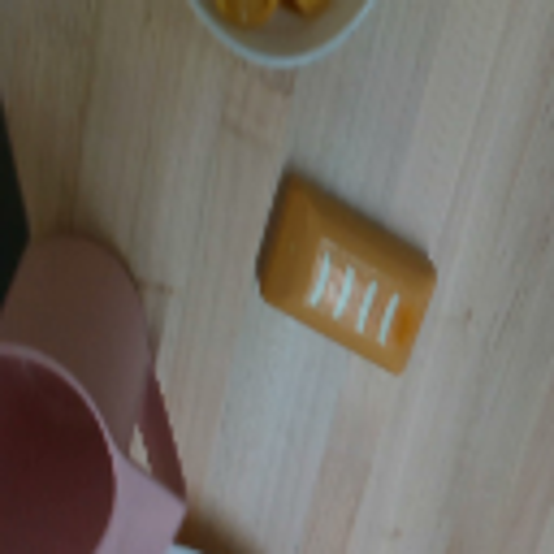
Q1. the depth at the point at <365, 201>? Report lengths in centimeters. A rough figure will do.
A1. The distance from the camera to the point at <365, 201> is 28 cm.

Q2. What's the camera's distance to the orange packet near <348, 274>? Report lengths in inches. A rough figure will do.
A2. The camera is separated from the orange packet near <348, 274> by 10 in.

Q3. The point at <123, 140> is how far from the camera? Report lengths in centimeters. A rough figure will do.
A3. The z-distance from the camera to the point at <123, 140> is 26 cm.

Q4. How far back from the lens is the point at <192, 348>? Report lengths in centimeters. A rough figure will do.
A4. The point at <192, 348> is at a depth of 29 cm.

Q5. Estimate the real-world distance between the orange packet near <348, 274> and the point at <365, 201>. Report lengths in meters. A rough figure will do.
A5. Straight-line distance, the orange packet near <348, 274> to the point at <365, 201>: 0.04 m.

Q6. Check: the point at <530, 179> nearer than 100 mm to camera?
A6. nope

